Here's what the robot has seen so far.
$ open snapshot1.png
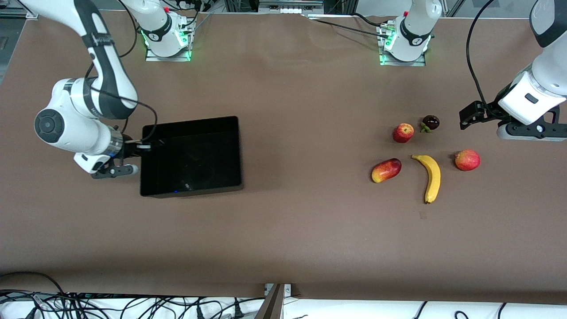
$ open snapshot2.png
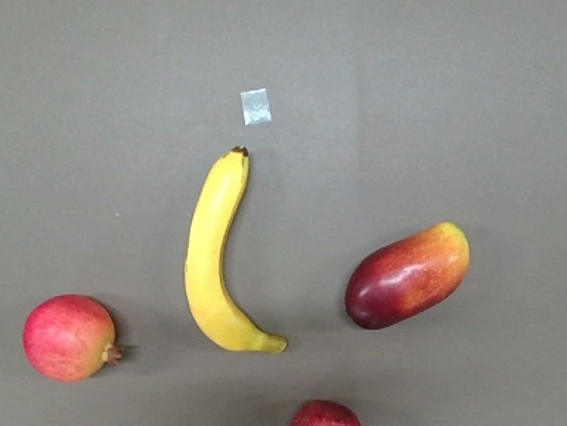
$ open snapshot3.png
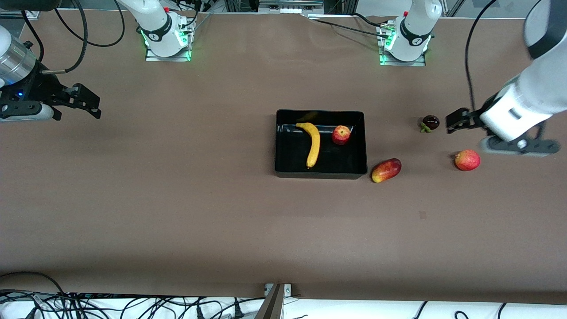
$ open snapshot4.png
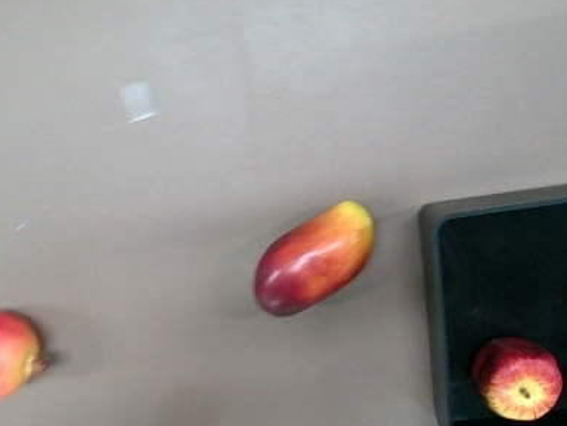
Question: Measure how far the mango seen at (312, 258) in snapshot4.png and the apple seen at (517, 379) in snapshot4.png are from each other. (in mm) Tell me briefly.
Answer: Straight line: 206mm.

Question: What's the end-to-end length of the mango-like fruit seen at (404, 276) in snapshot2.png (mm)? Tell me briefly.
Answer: around 117mm

